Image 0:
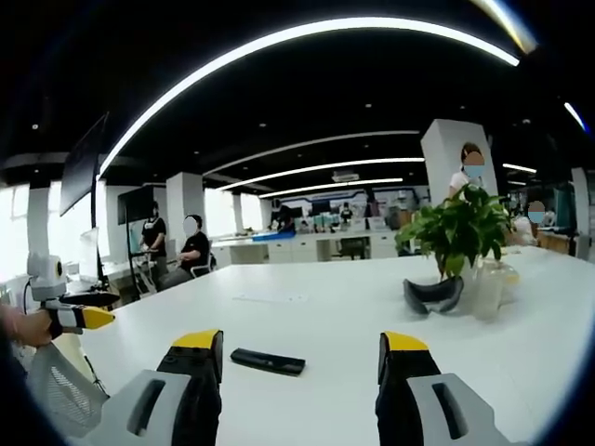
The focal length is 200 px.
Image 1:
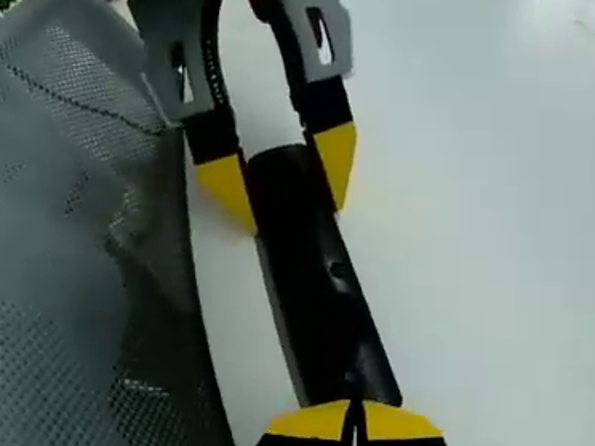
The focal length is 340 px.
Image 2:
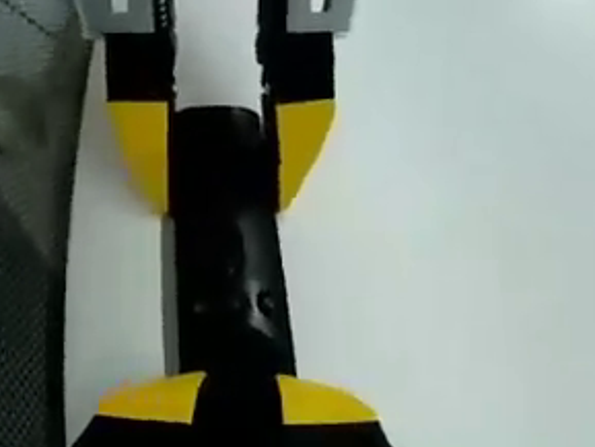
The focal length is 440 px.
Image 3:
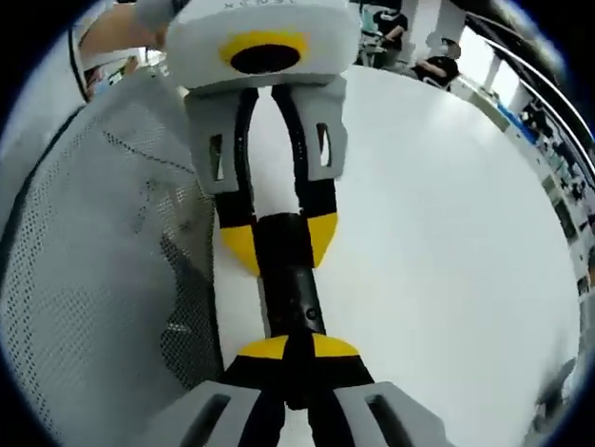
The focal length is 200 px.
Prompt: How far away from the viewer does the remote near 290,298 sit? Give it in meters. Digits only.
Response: 0.14

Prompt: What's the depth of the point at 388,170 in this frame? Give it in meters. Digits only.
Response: 0.22

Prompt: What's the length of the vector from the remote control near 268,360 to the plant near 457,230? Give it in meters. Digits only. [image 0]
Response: 0.51

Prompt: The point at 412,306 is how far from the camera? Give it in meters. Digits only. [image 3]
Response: 0.14

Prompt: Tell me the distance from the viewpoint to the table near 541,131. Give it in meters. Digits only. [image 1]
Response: 0.20

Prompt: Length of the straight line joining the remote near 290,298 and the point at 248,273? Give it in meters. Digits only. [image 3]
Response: 0.04

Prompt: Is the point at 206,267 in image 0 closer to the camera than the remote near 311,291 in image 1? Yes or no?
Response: no

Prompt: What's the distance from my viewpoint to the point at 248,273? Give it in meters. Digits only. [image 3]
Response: 0.16

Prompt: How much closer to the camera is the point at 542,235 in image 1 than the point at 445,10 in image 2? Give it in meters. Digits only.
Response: 0.11

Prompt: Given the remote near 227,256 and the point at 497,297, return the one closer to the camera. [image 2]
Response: remote near 227,256

